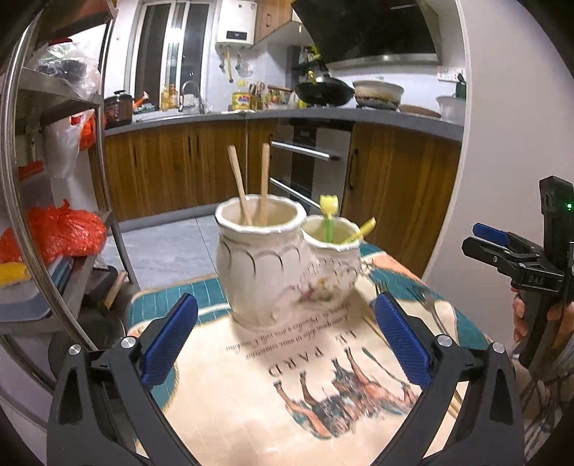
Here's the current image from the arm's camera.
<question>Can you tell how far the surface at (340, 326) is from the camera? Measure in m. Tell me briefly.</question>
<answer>It's roughly 0.245 m from the lens.</answer>
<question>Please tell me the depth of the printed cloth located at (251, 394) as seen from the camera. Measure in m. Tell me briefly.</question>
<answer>Looks like 0.163 m.</answer>
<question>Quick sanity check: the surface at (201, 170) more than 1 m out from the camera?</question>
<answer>yes</answer>
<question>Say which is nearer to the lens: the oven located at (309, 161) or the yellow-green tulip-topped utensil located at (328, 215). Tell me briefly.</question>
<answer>That's the yellow-green tulip-topped utensil.</answer>
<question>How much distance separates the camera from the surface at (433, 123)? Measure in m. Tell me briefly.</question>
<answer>Looks like 0.391 m.</answer>
